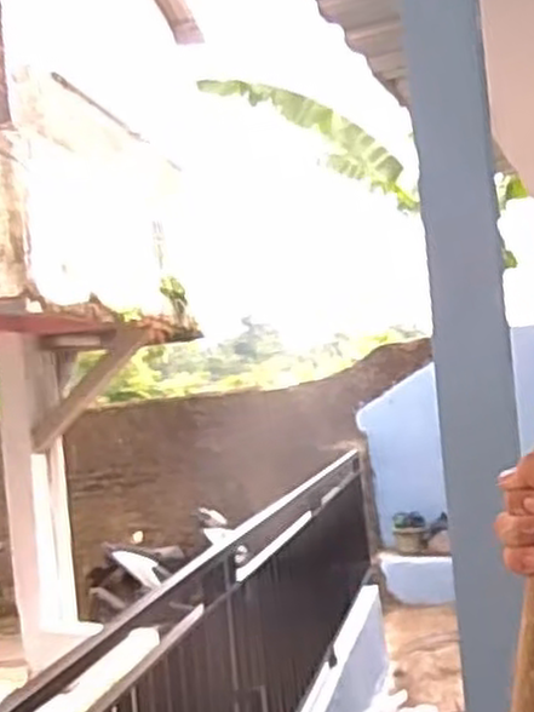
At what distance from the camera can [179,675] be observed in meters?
2.076

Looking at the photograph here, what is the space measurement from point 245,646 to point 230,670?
12.0 cm

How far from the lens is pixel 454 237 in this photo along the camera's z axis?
6.755ft

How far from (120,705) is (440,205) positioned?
49.96 inches

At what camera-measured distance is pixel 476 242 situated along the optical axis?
2.051 meters

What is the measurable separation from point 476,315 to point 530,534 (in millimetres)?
1643

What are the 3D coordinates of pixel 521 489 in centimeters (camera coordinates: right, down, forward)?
(14.6, 7.7, 50.0)

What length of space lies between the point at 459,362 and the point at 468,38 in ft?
2.412

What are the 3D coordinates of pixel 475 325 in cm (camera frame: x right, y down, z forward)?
(49.3, -7.3, 207.6)

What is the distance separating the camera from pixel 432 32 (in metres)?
1.952

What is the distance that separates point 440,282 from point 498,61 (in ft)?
2.269

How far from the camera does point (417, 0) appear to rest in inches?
76.62

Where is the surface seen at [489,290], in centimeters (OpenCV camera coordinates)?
(52.4, -15.5, 206.2)

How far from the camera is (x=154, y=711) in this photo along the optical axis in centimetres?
193.0

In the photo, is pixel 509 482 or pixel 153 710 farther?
pixel 153 710

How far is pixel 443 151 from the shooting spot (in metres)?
2.028

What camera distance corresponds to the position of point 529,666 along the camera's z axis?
0.437 meters

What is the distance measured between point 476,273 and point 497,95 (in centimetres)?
63.5

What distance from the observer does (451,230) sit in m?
2.062

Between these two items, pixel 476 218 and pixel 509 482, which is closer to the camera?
pixel 509 482
